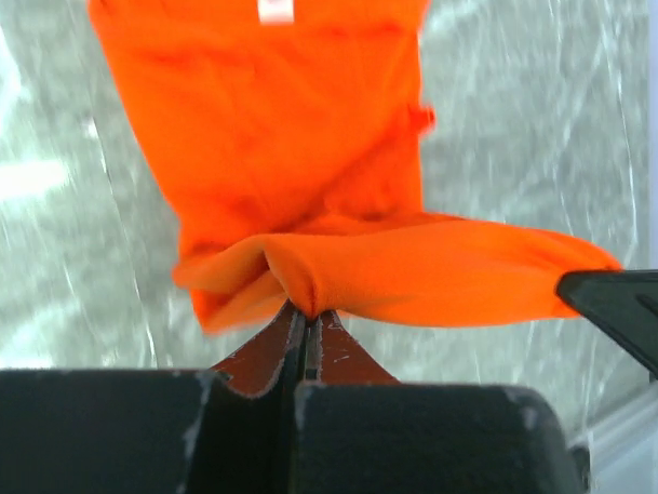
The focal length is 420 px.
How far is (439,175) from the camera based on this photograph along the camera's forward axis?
0.38m

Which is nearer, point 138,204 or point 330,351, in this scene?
point 330,351

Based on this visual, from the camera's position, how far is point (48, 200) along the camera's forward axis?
9.81 inches

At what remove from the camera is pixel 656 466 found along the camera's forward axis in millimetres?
616

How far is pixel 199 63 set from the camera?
0.26 m

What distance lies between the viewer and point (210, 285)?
250 millimetres

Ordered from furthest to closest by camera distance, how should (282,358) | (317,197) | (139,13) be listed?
(317,197) → (139,13) → (282,358)

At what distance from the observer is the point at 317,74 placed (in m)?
0.30

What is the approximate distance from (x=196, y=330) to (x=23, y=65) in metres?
0.19

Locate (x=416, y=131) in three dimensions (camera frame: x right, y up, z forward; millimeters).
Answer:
(72, 95, 347)

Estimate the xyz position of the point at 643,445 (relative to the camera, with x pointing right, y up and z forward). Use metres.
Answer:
(0.448, -0.283, 0.593)

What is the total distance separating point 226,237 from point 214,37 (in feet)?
0.42

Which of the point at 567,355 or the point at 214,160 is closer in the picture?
the point at 214,160

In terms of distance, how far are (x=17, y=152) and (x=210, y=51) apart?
0.417ft

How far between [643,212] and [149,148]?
0.57 meters

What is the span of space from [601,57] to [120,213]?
0.51 meters

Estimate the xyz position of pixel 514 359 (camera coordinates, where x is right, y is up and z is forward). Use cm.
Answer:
(19.9, -12.1, 45.0)

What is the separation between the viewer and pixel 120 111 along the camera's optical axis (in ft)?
0.86

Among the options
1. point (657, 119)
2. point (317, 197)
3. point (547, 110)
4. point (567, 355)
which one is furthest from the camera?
point (657, 119)

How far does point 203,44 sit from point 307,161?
0.10 m

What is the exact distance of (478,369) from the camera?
0.43 meters

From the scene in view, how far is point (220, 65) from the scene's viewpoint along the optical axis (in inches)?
10.67
